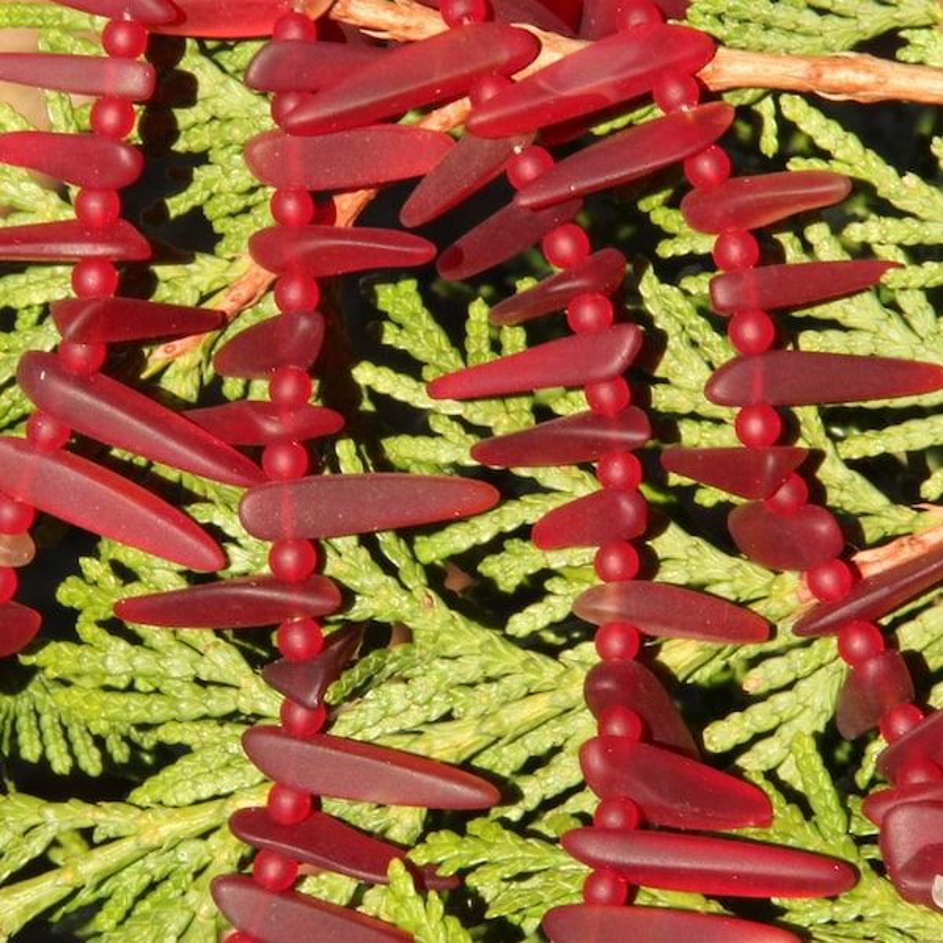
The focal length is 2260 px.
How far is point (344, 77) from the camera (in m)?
0.21
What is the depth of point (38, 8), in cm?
23.7
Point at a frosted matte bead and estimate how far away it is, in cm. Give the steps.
Position in the image: (708, 863)
Endpoints: (563, 844), (855, 879)
Span in the image = √((855 − 563)² + (879 − 844)²) = 294 px
Actual span ≈ 2.6 cm
Depth = focal length × actual span / span in the image = 2260 × 2.6 / 294 = 20.0 cm
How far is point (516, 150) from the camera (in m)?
0.21
